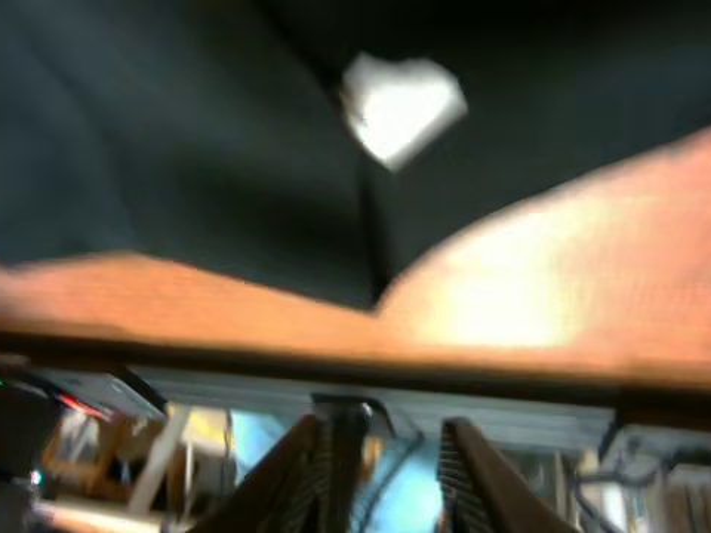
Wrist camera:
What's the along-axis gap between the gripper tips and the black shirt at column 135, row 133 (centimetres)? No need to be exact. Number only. 11
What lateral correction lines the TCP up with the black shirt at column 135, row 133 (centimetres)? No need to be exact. 10 left
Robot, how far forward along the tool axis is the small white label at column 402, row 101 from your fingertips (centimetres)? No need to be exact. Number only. 9
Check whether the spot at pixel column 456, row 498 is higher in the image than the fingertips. no
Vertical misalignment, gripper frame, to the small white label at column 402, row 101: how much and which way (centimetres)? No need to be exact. 5 up
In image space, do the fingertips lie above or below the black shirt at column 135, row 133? below
